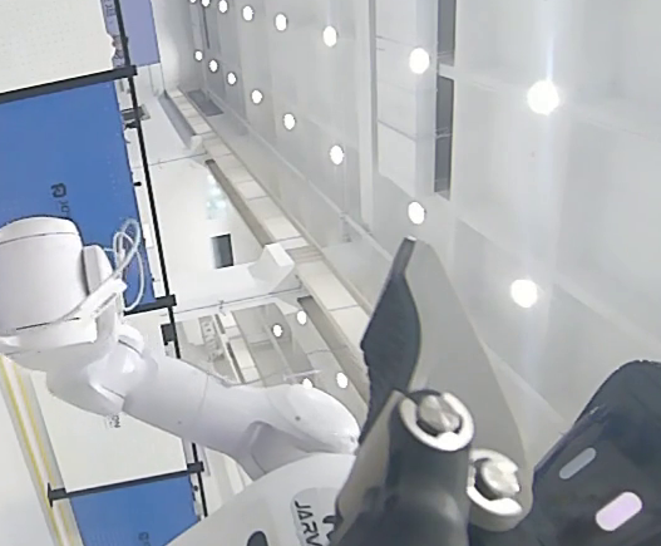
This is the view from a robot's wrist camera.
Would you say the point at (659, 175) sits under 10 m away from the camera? Yes
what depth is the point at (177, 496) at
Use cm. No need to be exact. Approx. 397 cm
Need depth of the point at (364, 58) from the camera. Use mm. Approx. 7455 mm
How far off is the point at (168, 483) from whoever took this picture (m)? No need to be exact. Approx. 3.92 m
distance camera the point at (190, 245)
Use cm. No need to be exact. Approx. 800 cm
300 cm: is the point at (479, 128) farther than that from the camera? Yes
